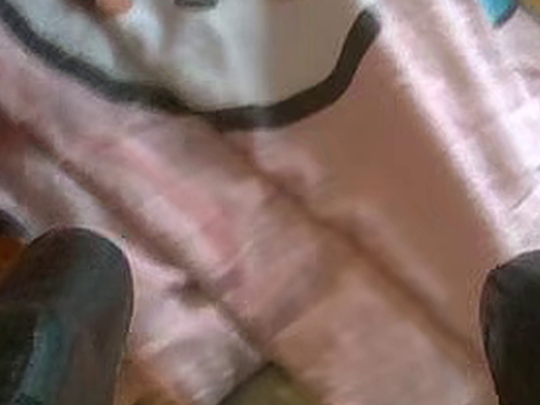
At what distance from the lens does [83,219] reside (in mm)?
279

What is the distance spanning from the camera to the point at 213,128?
30.6 centimetres

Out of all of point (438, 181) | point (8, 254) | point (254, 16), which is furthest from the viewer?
point (254, 16)

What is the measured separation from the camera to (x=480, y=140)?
0.32 metres

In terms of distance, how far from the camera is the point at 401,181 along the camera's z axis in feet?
0.98

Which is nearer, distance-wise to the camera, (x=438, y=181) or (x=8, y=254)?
(x=8, y=254)

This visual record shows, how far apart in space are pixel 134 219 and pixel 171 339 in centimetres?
4.5

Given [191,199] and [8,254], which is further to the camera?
[191,199]

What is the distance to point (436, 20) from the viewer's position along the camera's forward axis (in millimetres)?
334

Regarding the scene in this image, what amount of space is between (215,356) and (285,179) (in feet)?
0.24

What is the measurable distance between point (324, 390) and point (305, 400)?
0.51 inches

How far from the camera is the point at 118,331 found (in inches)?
3.83

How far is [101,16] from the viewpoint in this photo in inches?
11.90

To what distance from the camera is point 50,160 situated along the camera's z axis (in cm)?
28.4

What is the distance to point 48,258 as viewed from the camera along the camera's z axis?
3.74 inches

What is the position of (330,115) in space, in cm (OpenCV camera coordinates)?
(2.2, -3.3, 30.9)

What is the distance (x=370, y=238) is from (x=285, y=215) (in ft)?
0.11

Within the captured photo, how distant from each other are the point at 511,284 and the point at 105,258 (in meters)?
0.05

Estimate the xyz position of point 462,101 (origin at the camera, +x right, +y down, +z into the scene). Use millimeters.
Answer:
(76, -40, 322)

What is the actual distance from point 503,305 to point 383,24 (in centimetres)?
22.4

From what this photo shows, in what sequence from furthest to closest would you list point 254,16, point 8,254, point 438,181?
point 254,16
point 438,181
point 8,254

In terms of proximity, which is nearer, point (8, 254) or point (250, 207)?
point (8, 254)

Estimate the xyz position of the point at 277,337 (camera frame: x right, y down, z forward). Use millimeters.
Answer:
(2, 51, 294)
